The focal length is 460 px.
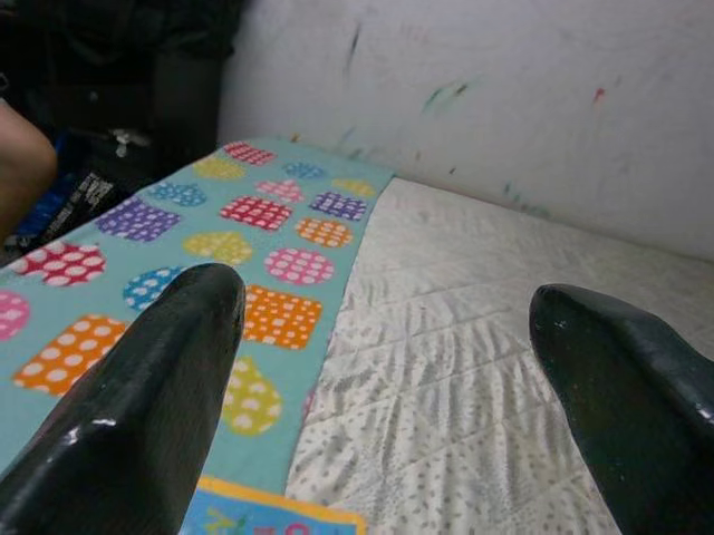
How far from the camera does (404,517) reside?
1.467ft

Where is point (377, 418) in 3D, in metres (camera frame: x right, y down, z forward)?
(0.018, 0.181, 0.551)

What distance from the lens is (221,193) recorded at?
100.9 cm

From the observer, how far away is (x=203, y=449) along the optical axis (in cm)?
8.2

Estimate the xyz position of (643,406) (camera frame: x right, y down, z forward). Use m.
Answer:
(0.041, 0.020, 0.066)

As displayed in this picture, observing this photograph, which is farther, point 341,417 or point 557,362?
point 341,417

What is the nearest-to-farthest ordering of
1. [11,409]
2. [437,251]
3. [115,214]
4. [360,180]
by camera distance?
[11,409]
[115,214]
[437,251]
[360,180]

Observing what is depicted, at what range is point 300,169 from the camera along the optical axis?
1.259 meters

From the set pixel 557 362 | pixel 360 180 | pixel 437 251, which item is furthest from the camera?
pixel 360 180

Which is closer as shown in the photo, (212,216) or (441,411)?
(441,411)

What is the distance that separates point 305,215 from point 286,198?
8.5 centimetres

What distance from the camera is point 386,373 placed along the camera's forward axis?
2.052 ft

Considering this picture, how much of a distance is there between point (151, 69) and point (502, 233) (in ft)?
3.200

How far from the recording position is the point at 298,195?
110.3 cm

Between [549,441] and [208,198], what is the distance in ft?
2.580

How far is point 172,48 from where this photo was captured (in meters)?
1.058

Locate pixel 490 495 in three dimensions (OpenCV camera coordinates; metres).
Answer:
(0.138, 0.244, 0.490)

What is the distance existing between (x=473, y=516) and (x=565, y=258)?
0.870 m

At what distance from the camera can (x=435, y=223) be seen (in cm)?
116.6

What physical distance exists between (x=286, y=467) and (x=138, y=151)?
1029 millimetres

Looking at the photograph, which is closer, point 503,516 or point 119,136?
point 503,516

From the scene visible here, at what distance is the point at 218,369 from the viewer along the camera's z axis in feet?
0.281

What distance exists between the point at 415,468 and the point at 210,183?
2.609 ft
